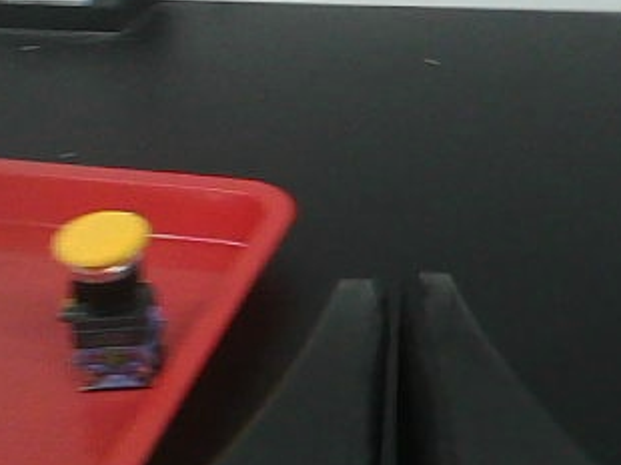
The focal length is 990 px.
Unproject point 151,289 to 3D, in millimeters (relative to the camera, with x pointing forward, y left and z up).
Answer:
(470, 72, -25)

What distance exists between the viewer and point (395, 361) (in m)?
0.131

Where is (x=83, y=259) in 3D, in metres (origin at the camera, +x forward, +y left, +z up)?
(0.437, 0.096, -0.011)

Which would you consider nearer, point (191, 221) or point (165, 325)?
point (165, 325)

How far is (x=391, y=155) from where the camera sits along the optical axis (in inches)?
25.74

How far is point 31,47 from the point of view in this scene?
0.864 metres

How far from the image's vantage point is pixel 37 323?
20.83 inches

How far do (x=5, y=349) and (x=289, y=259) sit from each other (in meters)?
0.149

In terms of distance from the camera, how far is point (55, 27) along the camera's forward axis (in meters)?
0.891

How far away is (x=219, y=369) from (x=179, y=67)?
1.252 feet

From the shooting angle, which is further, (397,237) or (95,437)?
(397,237)

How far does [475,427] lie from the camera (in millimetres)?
86

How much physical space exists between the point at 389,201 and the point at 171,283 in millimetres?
141

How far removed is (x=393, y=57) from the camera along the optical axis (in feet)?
2.599

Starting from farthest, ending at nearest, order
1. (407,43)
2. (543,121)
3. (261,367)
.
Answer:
(407,43) > (543,121) > (261,367)

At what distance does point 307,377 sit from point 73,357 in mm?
427

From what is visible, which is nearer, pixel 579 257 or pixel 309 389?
pixel 309 389

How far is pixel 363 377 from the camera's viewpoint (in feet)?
0.308

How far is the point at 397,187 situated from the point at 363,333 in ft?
1.704

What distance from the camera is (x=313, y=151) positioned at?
667 mm

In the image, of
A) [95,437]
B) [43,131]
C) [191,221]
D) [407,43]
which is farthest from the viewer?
[407,43]

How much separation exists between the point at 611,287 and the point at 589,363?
62 millimetres

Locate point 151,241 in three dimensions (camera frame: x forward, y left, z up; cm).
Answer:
(58.3, 9.0, -0.4)
